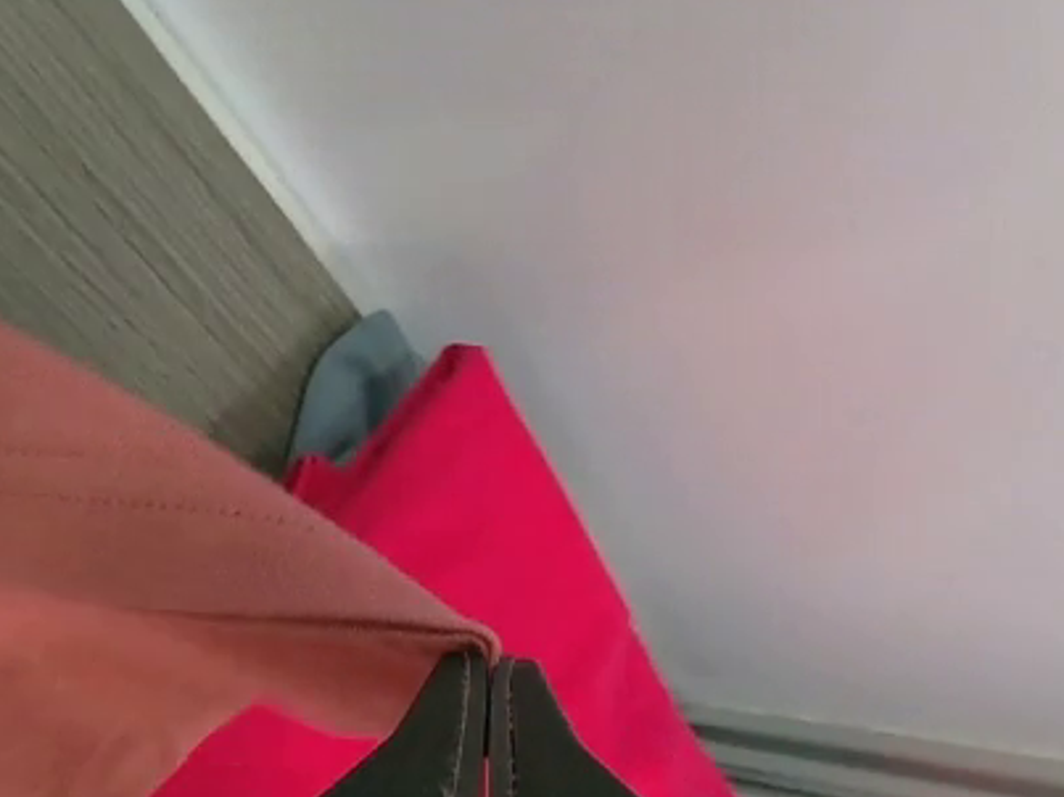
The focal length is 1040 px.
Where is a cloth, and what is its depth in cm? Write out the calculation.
Position in the image: (360, 378)
Edge pixels: (290, 459), (400, 331)
Apparent size = sqrt((400 - 290)^2 + (459 - 331)^2) = 169 px
Real size: about 5.3 cm
Depth = focal length * real size / apparent size = 1040 * 5.3 / 169 = 32.6 cm
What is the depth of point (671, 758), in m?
0.343
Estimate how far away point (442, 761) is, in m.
0.100
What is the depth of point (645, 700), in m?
0.336
